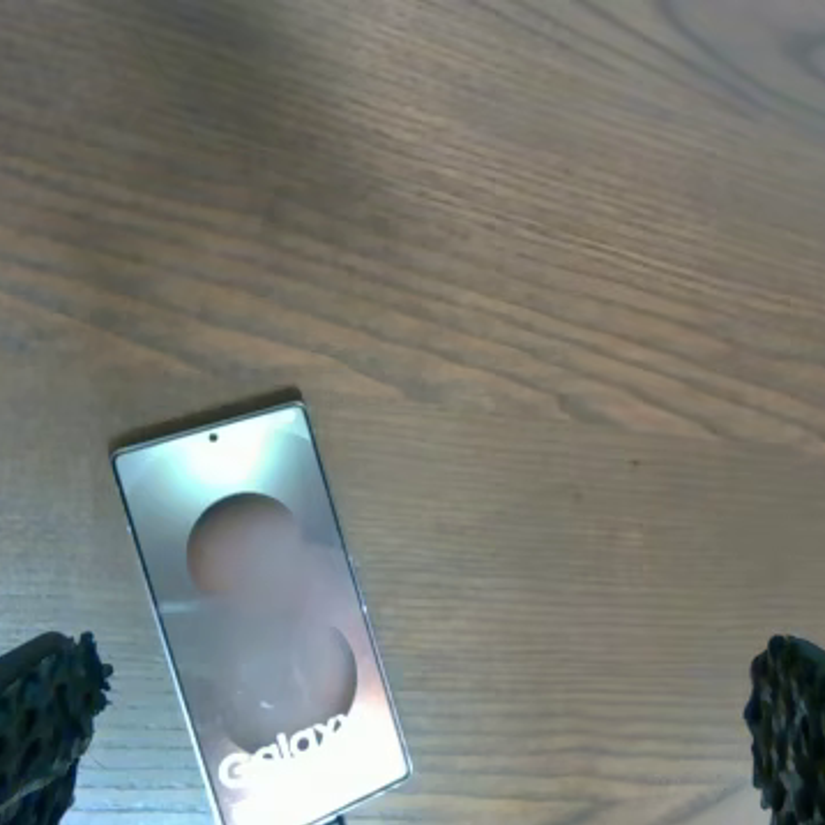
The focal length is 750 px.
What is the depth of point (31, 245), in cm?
27.5
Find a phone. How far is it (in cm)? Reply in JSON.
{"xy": [229, 508], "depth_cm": 28.6}
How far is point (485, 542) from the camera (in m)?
0.340
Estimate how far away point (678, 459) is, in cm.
38.9
